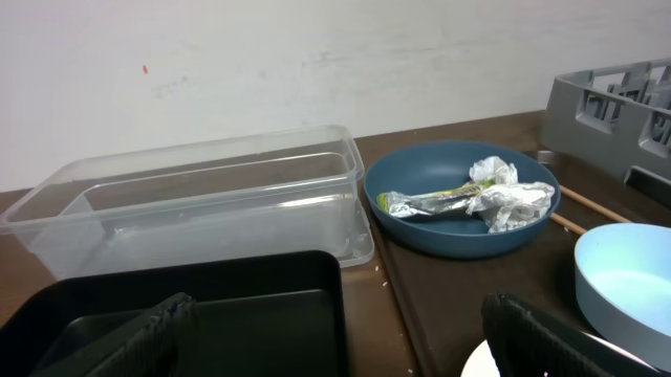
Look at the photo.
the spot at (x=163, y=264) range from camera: 32.6 centimeters.
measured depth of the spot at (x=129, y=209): 28.8 centimeters.
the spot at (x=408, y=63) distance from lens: 57.4 centimeters.
